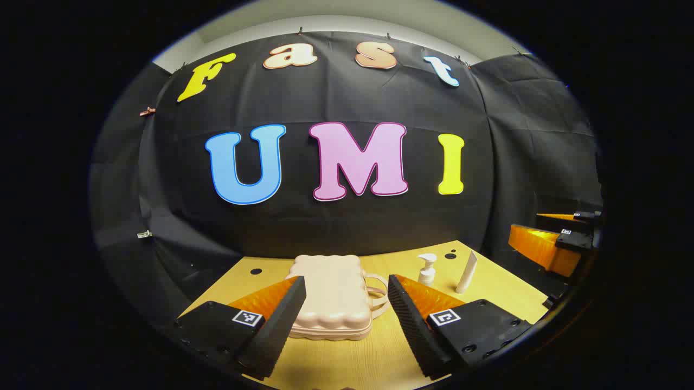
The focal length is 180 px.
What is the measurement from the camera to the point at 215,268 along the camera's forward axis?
60.1cm

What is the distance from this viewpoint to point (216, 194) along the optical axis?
559 mm

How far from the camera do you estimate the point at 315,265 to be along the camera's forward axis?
47.3cm

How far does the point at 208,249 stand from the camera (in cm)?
60.9

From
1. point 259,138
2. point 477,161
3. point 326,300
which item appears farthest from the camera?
point 477,161

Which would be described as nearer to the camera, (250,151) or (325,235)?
(250,151)

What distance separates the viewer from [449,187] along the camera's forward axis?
68.3cm

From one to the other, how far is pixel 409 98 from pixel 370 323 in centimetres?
84.8

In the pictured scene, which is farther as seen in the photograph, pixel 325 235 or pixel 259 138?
pixel 325 235

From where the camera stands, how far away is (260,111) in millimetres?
521

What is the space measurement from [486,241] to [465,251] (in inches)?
12.54

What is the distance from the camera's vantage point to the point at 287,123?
0.550m

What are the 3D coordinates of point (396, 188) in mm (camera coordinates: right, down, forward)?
(190, -46, 651)

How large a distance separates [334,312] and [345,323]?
3.4 centimetres

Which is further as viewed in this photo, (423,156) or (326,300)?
(423,156)

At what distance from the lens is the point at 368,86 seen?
1.793ft

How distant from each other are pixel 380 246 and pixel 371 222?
143mm

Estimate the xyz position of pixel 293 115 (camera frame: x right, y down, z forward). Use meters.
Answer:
(-0.197, -0.347, 0.546)

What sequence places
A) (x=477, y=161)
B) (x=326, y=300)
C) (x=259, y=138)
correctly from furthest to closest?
(x=477, y=161), (x=259, y=138), (x=326, y=300)

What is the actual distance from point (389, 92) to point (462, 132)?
0.401 meters

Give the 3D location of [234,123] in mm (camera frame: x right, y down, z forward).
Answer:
(-440, -337, 510)

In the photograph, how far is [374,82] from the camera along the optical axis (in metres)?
0.543

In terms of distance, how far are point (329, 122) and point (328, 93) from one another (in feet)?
0.450
